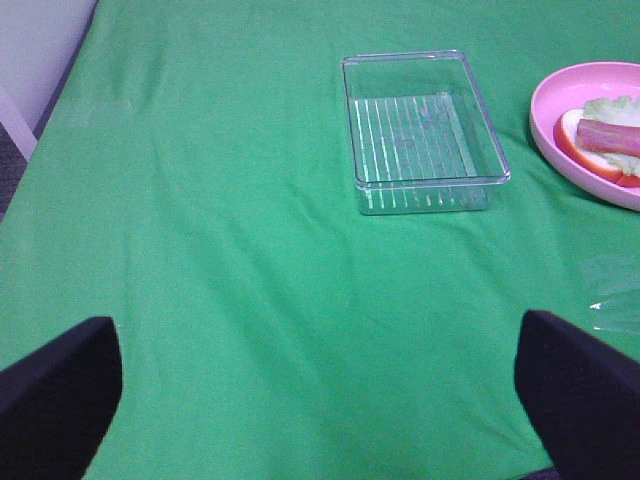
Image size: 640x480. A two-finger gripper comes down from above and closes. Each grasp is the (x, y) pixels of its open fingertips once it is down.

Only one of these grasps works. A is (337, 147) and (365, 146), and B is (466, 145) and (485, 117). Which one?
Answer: A

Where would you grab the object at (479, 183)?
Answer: [[450, 131], [501, 131]]

